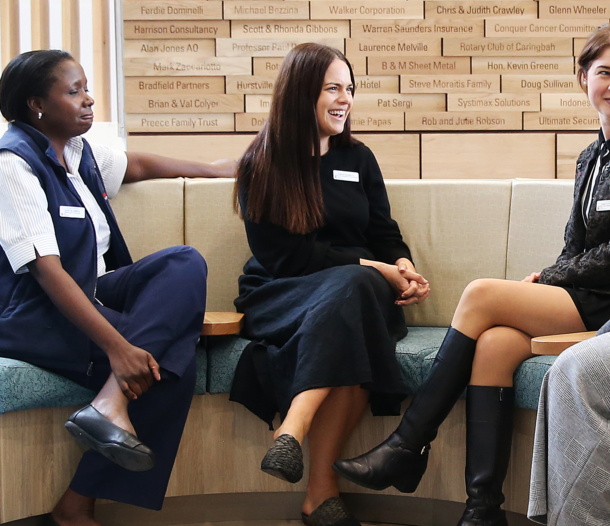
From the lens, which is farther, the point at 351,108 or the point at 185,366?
the point at 351,108

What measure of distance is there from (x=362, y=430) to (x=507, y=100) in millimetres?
1602

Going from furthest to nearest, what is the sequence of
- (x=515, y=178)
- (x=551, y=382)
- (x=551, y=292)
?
1. (x=515, y=178)
2. (x=551, y=292)
3. (x=551, y=382)

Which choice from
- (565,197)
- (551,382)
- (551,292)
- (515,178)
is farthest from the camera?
(515,178)

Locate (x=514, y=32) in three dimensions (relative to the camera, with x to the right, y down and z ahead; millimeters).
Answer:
(790, -871, 4057)

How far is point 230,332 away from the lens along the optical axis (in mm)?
3048

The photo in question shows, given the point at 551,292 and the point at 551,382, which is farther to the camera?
the point at 551,292

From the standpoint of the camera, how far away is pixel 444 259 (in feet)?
11.4

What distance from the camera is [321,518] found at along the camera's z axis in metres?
2.87

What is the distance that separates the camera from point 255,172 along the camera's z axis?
3.22 metres

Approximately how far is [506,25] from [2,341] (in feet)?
7.21

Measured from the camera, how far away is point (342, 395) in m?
2.92

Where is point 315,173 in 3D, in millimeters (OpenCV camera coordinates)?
(33, -262, 3187)

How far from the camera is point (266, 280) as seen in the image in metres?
3.20

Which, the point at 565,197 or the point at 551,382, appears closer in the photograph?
the point at 551,382

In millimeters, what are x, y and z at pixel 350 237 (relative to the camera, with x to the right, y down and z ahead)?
(137, -75, 3247)

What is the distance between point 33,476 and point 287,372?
0.70m

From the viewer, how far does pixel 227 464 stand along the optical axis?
314cm

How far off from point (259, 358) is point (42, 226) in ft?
2.18

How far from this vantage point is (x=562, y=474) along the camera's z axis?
2.19m

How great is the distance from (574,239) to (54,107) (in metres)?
1.47

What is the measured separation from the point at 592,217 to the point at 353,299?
2.22 feet

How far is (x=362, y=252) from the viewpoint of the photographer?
330cm
